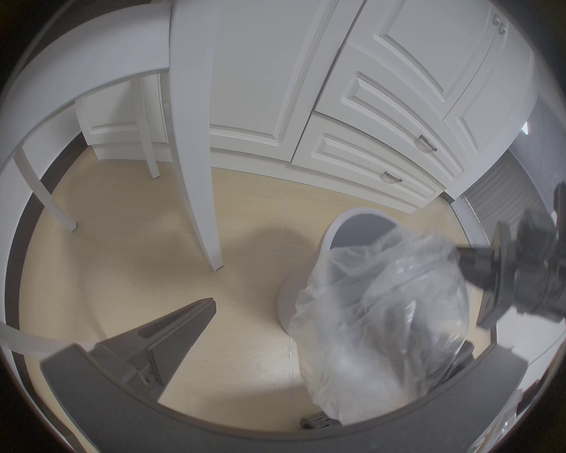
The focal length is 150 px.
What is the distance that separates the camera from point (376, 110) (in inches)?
11.85

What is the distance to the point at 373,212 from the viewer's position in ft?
0.66

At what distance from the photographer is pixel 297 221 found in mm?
467

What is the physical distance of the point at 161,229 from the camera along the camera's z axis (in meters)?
0.33

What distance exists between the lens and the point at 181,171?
0.332ft

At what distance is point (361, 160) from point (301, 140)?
0.22 m

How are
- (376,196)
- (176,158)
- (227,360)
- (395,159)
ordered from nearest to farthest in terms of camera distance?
(176,158) < (227,360) < (395,159) < (376,196)

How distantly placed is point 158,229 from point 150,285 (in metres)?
0.14

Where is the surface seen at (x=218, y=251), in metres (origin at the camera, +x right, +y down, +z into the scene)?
(-0.115, 0.044, 0.260)

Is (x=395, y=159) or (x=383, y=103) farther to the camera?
(x=395, y=159)

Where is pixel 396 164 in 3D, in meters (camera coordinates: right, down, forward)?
(0.412, -0.226, 0.453)

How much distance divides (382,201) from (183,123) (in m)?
0.80

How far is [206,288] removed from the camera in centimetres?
29.8

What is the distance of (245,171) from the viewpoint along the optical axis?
1.667ft

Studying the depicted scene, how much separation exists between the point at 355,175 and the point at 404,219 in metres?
0.46

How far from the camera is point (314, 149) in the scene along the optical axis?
0.43 m

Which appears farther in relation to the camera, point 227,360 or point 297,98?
point 297,98

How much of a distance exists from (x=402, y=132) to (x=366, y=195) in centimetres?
31.4

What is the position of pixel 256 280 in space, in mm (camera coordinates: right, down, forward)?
(-61, 124, 341)

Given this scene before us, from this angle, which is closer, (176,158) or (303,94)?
(176,158)

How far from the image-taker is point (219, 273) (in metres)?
0.32

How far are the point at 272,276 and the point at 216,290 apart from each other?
133mm

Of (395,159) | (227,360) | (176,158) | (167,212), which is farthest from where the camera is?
(395,159)
